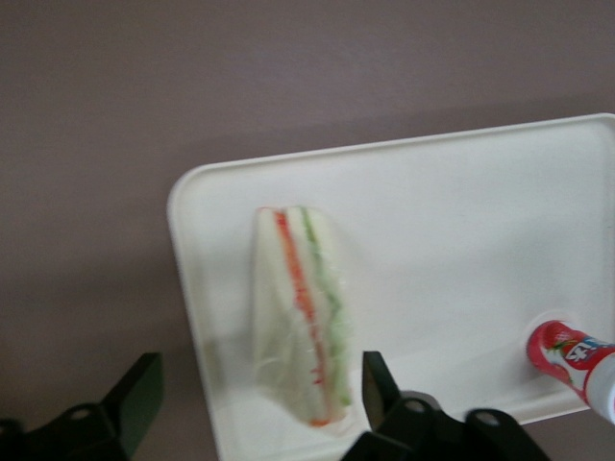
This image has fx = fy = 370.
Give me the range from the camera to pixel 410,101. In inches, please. 11.2in
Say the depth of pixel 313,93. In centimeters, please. 27.4cm
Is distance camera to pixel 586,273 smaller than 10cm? no
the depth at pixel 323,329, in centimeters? 28.4cm
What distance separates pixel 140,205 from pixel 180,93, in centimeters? 8.5cm
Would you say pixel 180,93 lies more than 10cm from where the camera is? yes
